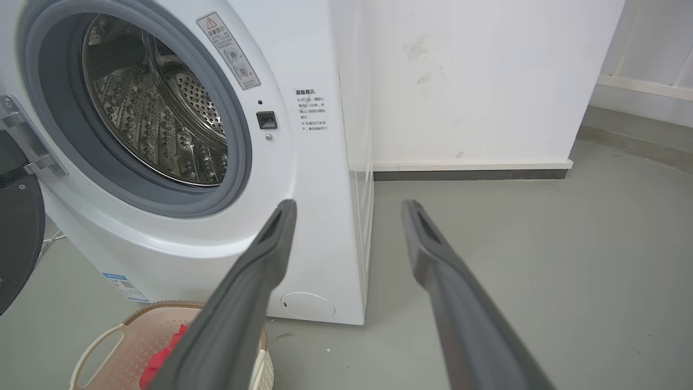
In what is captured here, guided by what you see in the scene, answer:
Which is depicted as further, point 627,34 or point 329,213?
point 627,34

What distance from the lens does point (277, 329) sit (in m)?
0.611

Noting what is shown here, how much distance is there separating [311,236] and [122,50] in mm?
599

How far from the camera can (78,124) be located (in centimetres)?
42.7

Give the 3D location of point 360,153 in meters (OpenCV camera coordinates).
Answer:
(0.030, -0.070, 0.486)

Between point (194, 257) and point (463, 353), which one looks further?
point (194, 257)

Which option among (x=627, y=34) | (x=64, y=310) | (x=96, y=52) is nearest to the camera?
(x=96, y=52)

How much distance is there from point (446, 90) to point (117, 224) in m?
0.905

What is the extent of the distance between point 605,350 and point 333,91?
70.2cm

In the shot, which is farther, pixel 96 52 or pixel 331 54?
pixel 96 52

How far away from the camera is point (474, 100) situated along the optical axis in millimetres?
831

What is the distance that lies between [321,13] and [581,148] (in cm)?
131.5

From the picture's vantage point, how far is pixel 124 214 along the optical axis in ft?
1.607

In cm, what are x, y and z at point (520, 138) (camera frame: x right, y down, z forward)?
(58.4, -17.8, 87.6)

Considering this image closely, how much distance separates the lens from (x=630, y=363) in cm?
46.5

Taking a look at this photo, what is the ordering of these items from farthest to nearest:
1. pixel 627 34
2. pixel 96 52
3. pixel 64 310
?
1. pixel 627 34
2. pixel 64 310
3. pixel 96 52

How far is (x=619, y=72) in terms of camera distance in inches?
43.06

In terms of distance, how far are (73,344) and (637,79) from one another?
2128 mm

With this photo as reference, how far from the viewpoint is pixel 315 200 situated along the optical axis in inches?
14.84

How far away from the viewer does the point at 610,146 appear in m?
1.074

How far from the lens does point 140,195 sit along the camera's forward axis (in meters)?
0.463

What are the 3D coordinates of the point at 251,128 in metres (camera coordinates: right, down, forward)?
(-0.121, -0.083, 0.348)

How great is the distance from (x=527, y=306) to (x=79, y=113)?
95.0 centimetres
